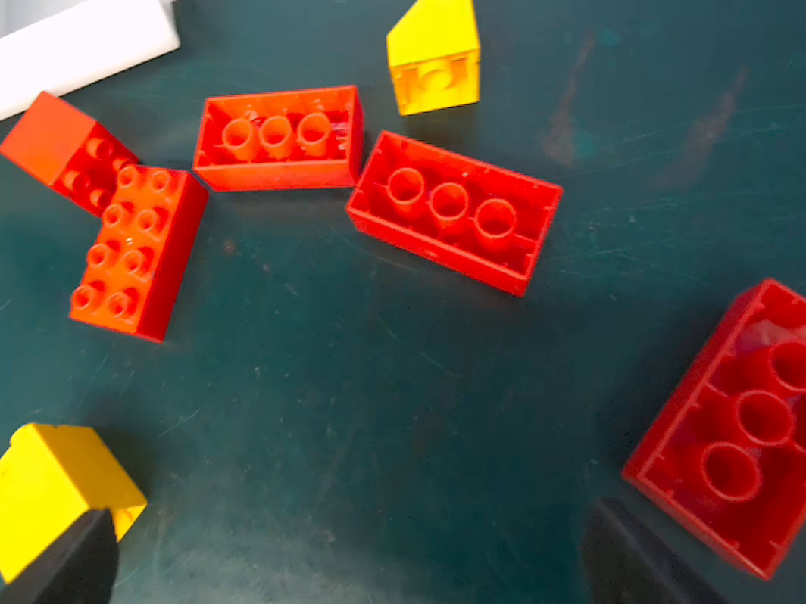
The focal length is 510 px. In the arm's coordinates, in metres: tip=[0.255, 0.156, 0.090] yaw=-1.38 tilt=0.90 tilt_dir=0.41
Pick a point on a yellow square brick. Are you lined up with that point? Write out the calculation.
Yellow square brick: at (51, 494)
Spot straight below the gripper: (386, 510)
Offset right in the image ≈ -0.104 m
Offset up in the image ≈ 0.005 m
Image right, in the arm's axes = (cos(yaw), sin(yaw)) = (cos(-1.38), sin(-1.38)) = (0.190, -0.982)
Image up, in the arm's axes = (-sin(yaw), cos(yaw)) = (0.982, 0.190)
Move = offset right × image right + offset up × image up = -0.104 × (0.190, -0.982) + 0.005 × (0.982, 0.190) = (-0.015, 0.103) m
Target = tip + move = (0.255, 0.156) + (-0.015, 0.103) = (0.240, 0.259) m
Distance to move = √((-0.015)² + 0.103²) = 0.104 m
Lined up (within 0.02 m)? 0.104 ≥ 0.02, so no
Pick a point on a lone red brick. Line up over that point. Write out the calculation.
Lone red brick: at (760, 426)
Spot straight below the gripper: (386, 510)
Offset right in the image ≈ 0.103 m
Offset up in the image ≈ 0.020 m
Image right, in the arm's axes = (cos(yaw), sin(yaw)) = (cos(-1.38), sin(-1.38)) = (0.190, -0.982)
Image up, in the arm's axes = (-sin(yaw), cos(yaw)) = (0.982, 0.190)
Move = offset right × image right + offset up × image up = 0.103 × (0.190, -0.982) + 0.020 × (0.982, 0.190) = (0.039, -0.097) m
Target = tip + move = (0.255, 0.156) + (0.039, -0.097) = (0.294, 0.059) m
Distance to move = √(0.039² + (-0.097)²) = 0.105 m
Lined up to begin with (within 0.02 m)? 0.105 ≥ 0.02, so no
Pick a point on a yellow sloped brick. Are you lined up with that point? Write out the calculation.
Yellow sloped brick: at (435, 50)
Spot straight below the gripper: (386, 510)
Offset right in the image ≈ 0.029 m
Offset up in the image ≈ 0.141 m
Image right, in the arm's axes = (cos(yaw), sin(yaw)) = (cos(-1.38), sin(-1.38)) = (0.190, -0.982)
Image up, in the arm's axes = (-sin(yaw), cos(yaw)) = (0.982, 0.190)
Move = offset right × image right + offset up × image up = 0.029 × (0.190, -0.982) + 0.141 × (0.982, 0.190) = (0.144, -0.002) m
Target = tip + move = (0.255, 0.156) + (0.144, -0.002) = (0.399, 0.154) m
Distance to move = √(0.144² + (-0.002)²) = 0.144 m
Lined up (within 0.02 m)? 0.144 ≥ 0.02, so no
